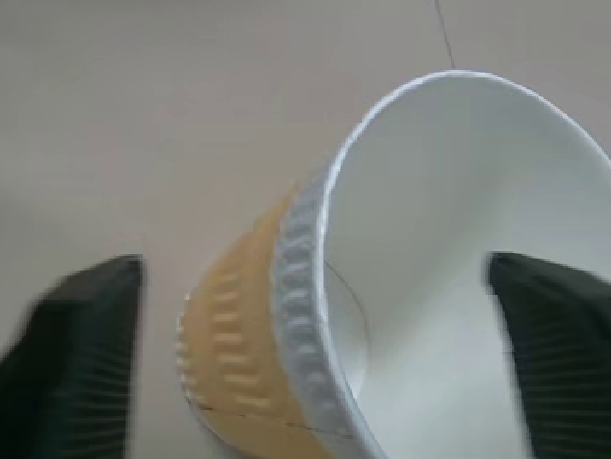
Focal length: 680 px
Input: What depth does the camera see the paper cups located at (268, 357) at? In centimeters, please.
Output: 12 cm
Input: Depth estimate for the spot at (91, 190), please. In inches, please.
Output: 7 in
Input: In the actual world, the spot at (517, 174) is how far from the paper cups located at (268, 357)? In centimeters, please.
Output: 7 cm
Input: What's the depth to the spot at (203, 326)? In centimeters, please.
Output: 16 cm
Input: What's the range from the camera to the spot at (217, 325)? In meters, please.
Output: 0.15 m
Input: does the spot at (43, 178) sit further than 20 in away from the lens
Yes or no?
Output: no
